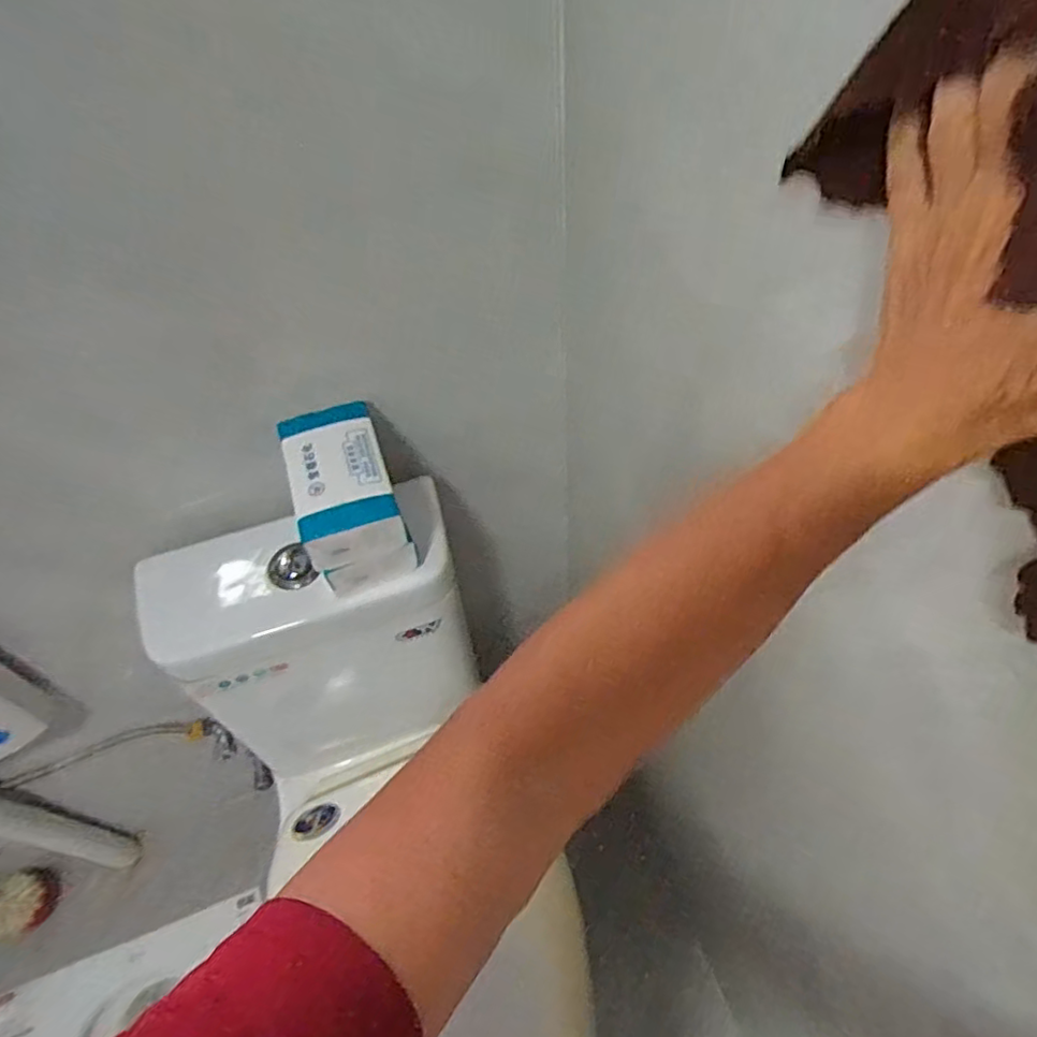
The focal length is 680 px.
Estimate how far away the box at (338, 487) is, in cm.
69.4
